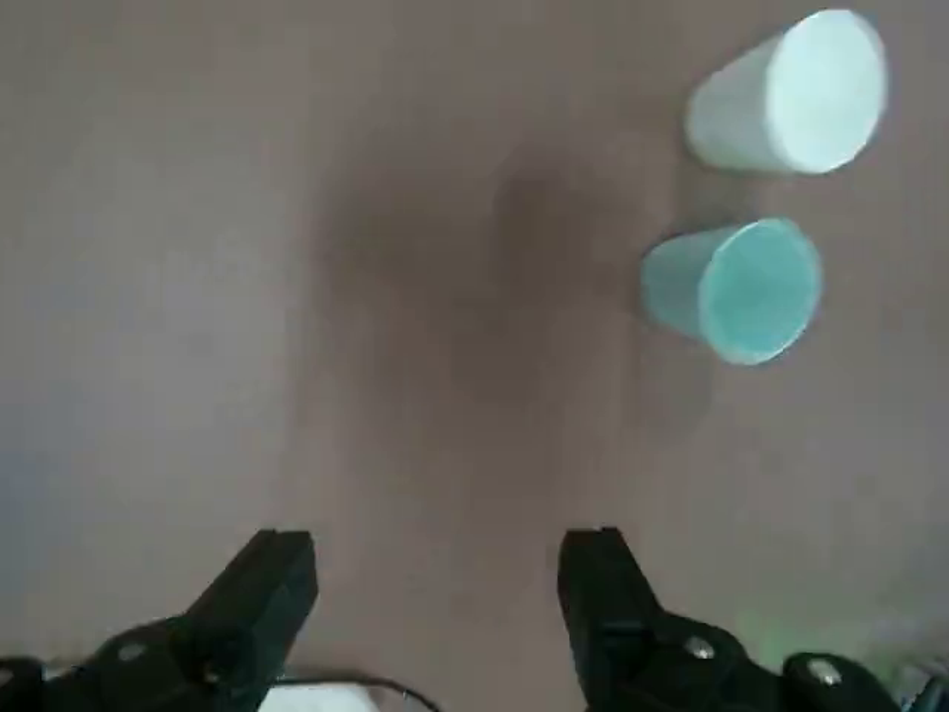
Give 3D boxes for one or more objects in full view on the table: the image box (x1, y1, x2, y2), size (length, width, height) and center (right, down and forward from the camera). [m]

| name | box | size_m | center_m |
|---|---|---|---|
| white cup | [685, 9, 888, 174] | [0.077, 0.074, 0.085] | [0.172, -0.145, 0.334] |
| teal cup | [641, 218, 821, 365] | [0.075, 0.073, 0.081] | [0.146, -0.043, 0.349] |

